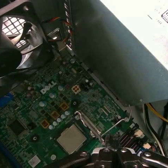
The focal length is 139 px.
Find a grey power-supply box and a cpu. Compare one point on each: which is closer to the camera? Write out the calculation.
Grey power-supply box: pixel (142, 52), depth ≈ 10.5 cm
Cpu: pixel (71, 139), depth ≈ 20.3 cm
Compare the depths: 10.5 < 20.3
Answer: grey power-supply box
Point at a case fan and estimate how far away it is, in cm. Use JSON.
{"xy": [9, 42], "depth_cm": 12.3}
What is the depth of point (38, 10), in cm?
14.1
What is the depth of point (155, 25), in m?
0.104
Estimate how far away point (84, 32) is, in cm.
16.2
